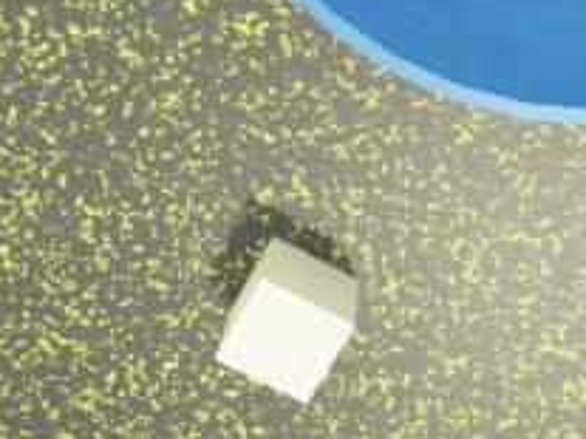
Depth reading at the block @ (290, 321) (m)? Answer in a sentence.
I'd estimate 0.265 metres.
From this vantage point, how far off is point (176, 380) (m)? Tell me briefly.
Close to 0.303 metres.
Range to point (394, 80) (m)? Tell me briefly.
Somewhere near 0.265 metres.
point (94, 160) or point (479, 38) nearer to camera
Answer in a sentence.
Point (479, 38) sits closer.
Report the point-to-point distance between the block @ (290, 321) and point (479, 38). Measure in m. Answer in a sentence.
It's about 0.084 metres.
